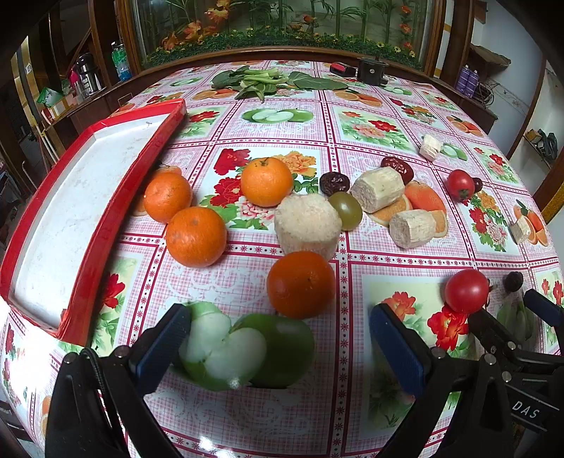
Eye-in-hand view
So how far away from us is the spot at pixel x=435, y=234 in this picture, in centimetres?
It's 14 centimetres away.
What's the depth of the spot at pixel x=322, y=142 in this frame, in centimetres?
20 centimetres from the camera.
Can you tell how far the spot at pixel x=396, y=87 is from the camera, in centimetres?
Somewhere near 36 centimetres.
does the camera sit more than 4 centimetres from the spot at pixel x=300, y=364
Yep.
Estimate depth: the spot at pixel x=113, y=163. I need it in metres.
0.19 metres from the camera.
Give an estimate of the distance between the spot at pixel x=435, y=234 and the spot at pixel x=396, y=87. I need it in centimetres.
Just about 44 centimetres.
